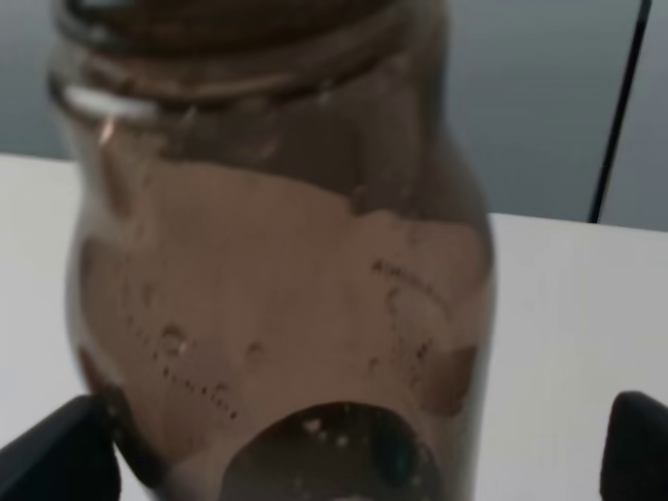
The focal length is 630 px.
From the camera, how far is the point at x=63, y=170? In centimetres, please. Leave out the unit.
44.3
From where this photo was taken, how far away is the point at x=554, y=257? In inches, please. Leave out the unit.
12.4
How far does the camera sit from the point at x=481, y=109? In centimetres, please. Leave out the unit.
47.4
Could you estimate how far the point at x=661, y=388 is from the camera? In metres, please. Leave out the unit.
0.252
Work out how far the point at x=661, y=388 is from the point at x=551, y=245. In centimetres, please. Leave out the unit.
9.2
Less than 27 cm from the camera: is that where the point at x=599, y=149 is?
No
